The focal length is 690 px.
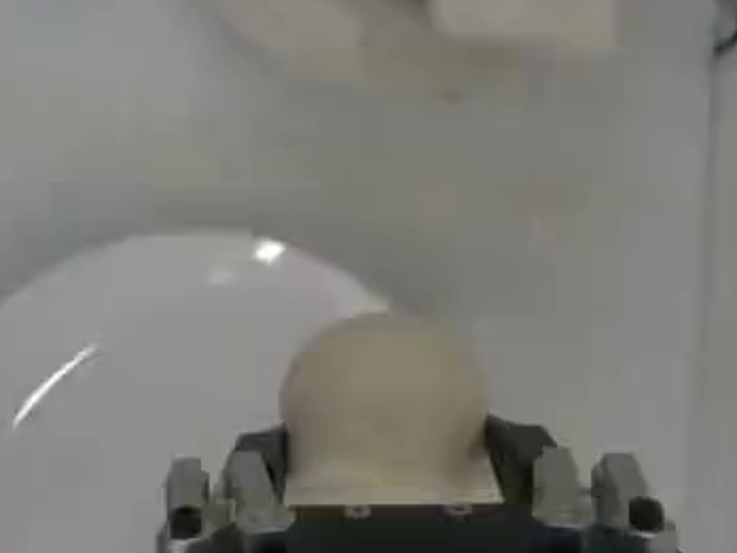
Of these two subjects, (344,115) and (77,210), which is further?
(344,115)

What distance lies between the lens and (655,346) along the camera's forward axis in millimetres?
494

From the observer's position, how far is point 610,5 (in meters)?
0.271

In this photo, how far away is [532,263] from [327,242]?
0.144 m

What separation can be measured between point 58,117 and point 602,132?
1.189 feet

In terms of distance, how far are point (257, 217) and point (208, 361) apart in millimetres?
90

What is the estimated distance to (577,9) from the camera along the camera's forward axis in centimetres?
26.4

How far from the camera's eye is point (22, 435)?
35.5 cm

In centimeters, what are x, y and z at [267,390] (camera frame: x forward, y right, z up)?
(40.0, -5.8, -6.6)

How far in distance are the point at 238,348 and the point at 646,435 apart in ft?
0.958

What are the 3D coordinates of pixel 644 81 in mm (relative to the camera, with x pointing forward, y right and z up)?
(517, 206, 145)

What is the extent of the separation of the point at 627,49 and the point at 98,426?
1.464 feet

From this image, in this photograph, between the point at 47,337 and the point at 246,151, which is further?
the point at 246,151

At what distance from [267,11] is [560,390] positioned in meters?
0.301

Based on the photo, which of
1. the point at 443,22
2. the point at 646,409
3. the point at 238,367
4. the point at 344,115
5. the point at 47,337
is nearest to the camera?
the point at 443,22

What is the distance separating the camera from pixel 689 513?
0.489 metres

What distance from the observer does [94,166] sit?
386mm

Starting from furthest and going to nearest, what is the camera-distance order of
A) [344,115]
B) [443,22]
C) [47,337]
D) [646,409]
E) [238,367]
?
[646,409]
[344,115]
[238,367]
[47,337]
[443,22]

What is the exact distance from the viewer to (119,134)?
0.392m

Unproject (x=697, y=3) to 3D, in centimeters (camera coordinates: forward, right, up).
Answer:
(54.3, 25.9, 21.5)

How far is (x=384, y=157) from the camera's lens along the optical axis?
44.4cm

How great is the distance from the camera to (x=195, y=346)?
0.387 meters

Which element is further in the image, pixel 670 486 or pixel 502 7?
pixel 670 486
